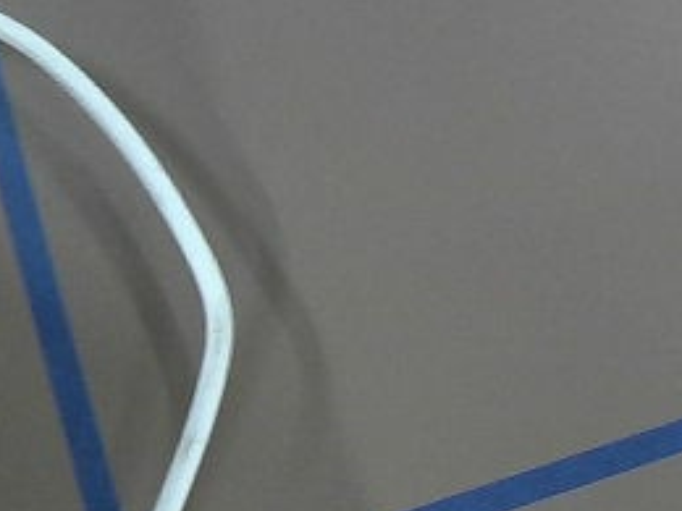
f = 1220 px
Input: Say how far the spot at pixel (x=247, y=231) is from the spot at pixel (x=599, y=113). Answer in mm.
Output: 121
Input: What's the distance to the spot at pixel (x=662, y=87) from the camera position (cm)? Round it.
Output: 40
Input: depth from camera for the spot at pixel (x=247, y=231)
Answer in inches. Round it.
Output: 16
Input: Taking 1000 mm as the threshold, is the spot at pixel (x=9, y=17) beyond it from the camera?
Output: no
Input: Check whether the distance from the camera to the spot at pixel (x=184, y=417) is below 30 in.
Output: yes
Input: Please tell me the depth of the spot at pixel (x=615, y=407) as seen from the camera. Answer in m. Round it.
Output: 0.38
